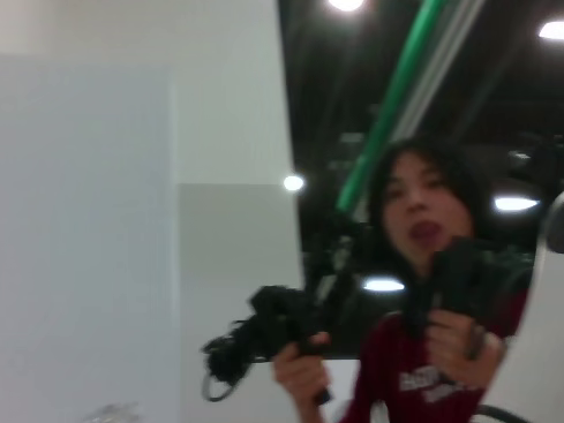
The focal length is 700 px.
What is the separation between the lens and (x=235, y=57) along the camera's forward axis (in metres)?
2.52

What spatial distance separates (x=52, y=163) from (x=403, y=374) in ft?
2.09

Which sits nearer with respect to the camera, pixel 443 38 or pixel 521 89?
pixel 443 38

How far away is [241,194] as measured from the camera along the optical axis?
2261 millimetres

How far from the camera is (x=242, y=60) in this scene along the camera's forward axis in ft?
8.28

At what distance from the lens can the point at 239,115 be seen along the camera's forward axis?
7.884ft

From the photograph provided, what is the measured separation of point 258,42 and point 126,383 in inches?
76.64

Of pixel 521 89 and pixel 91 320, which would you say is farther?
pixel 521 89

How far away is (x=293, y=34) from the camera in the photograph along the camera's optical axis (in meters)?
4.85

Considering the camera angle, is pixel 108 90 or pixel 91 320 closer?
pixel 91 320

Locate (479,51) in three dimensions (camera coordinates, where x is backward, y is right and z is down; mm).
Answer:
(-4656, 1265, -1034)

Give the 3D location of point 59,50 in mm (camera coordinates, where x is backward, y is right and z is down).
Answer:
(-2357, -753, -547)

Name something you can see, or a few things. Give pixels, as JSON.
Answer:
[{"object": "person", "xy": [422, 317]}]

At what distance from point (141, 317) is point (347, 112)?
4.79 meters

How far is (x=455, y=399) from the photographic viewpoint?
42.32 inches

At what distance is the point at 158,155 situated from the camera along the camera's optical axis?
0.99m

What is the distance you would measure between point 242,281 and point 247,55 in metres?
0.89

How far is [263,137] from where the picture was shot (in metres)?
2.38
